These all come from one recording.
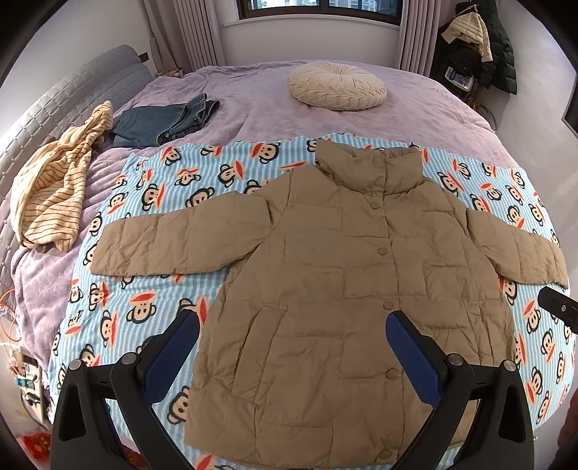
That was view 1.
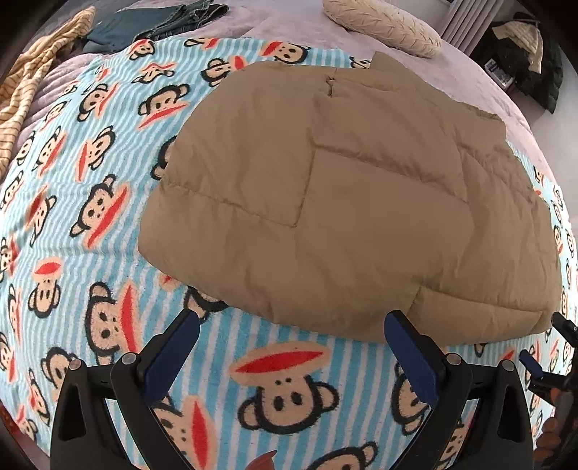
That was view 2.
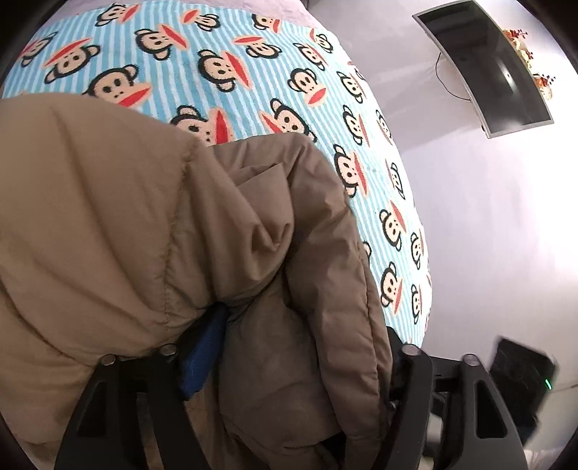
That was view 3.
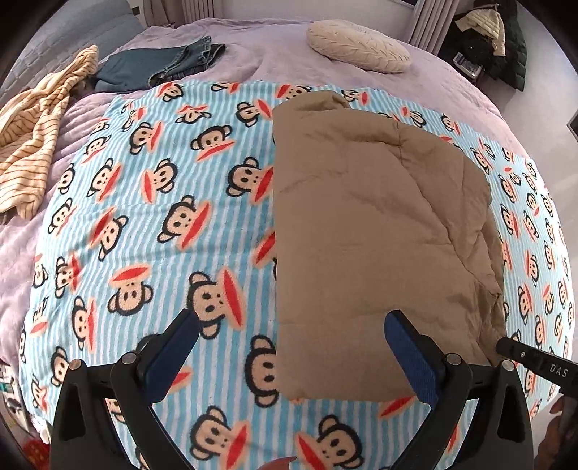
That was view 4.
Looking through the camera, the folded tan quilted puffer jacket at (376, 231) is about 17.2 centimetres away.
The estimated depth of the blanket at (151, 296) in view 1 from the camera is 37.2 centimetres.
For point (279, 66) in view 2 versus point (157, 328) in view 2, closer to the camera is point (157, 328) in view 2.
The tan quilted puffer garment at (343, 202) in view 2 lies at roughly 13.4 centimetres from the camera.
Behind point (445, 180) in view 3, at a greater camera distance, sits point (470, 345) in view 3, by 16.2 centimetres.
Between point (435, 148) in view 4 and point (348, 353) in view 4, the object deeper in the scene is point (435, 148) in view 4.
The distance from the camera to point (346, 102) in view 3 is 34.6 centimetres.
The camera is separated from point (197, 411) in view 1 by 23.6 centimetres.
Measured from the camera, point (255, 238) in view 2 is 14.1 centimetres away.
